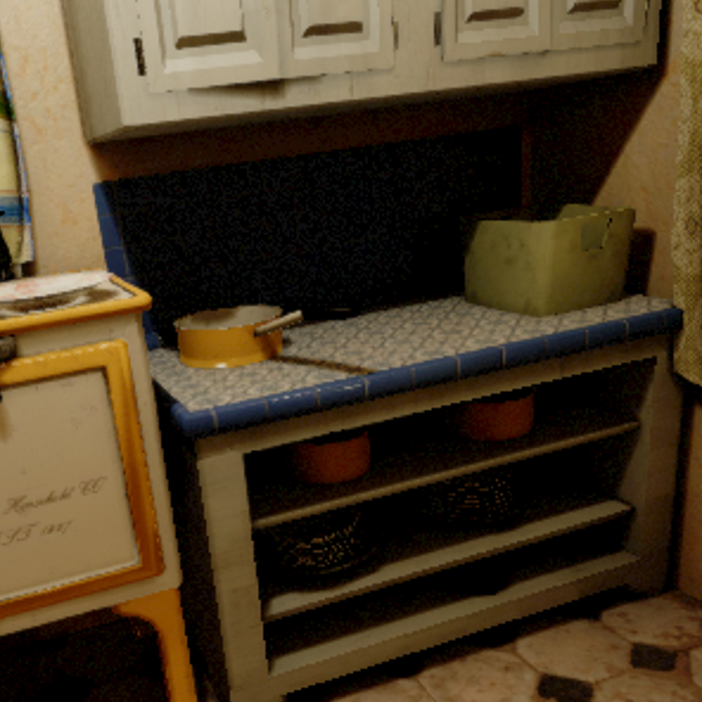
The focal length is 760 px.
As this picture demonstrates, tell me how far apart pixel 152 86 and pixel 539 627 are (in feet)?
5.40

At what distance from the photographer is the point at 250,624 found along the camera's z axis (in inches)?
64.4

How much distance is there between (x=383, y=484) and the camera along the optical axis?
70.6 inches

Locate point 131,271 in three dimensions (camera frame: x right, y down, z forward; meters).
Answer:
(-0.59, -0.20, 1.98)

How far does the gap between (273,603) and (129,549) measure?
437mm

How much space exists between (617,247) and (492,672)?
1097mm

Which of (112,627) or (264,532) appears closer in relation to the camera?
(264,532)

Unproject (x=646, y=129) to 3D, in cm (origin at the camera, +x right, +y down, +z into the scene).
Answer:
(71, -53, 214)

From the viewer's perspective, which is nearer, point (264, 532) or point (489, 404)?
point (264, 532)

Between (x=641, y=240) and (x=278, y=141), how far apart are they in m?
0.99

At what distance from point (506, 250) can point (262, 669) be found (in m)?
1.22

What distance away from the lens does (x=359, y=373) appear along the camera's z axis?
1656mm

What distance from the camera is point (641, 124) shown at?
215cm

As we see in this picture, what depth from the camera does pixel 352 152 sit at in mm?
2224

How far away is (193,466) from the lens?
60.7 inches

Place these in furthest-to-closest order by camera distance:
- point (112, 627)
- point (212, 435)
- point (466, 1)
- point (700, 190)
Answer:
point (112, 627) > point (700, 190) > point (466, 1) > point (212, 435)

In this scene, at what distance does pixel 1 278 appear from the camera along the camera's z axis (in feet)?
5.38

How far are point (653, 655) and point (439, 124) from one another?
5.03 ft

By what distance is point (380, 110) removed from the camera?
225cm

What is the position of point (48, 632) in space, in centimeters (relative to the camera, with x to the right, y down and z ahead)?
(-90, 84, 205)

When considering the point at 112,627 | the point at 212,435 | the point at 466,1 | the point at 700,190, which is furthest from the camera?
the point at 112,627

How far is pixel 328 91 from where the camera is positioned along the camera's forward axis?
1.66 meters
